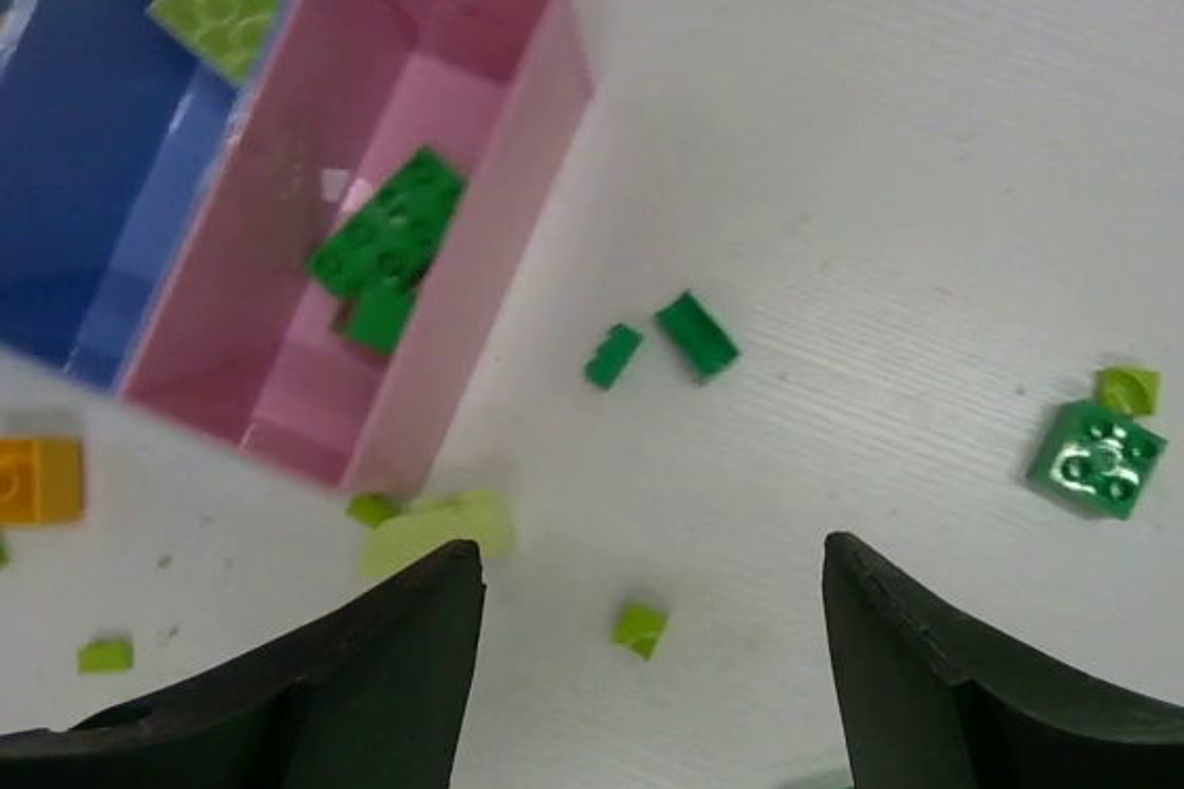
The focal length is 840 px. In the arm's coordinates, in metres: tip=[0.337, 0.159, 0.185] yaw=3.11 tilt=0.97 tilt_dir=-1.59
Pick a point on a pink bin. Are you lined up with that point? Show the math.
Pink bin: at (419, 39)
Going straight down, the gripper lands at: (677, 540)
Gap right in the image ≈ -0.095 m
Gap up in the image ≈ 0.186 m
Image right, in the arm's axes = (cos(yaw), sin(yaw)) = (cos(3.11), sin(3.11)) = (-1.000, 0.032)
Image up, in the arm's axes = (-sin(yaw), cos(yaw)) = (-0.032, -1.000)
Move = gap right * image right + gap up * image up = -0.095 * (-1.000, 0.032) + 0.186 * (-0.032, -1.000) = (0.089, -0.189) m
Goal = tip + move = (0.337, 0.159) + (0.089, -0.189) = (0.426, -0.030) m
Distance to move = sqrt(0.089^2 + (-0.189)^2) = 0.209 m
Lined up (within 0.02 m)? 0.209 >= 0.02, so no
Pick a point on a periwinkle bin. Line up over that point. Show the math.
Periwinkle bin: at (115, 121)
Going straight down, the gripper lands at: (677, 540)
Gap right in the image ≈ -0.196 m
Gap up in the image ≈ 0.148 m
Image right, in the arm's axes = (cos(yaw), sin(yaw)) = (cos(3.11), sin(3.11)) = (-1.000, 0.032)
Image up, in the arm's axes = (-sin(yaw), cos(yaw)) = (-0.032, -1.000)
Move = gap right * image right + gap up * image up = -0.196 * (-1.000, 0.032) + 0.148 * (-0.032, -1.000) = (0.191, -0.154) m
Goal = tip + move = (0.337, 0.159) + (0.191, -0.154) = (0.528, 0.005) m
Distance to move = sqrt(0.191^2 + (-0.154)^2) = 0.245 m
Lined up already (within 0.02 m)? 0.245 >= 0.02, so no
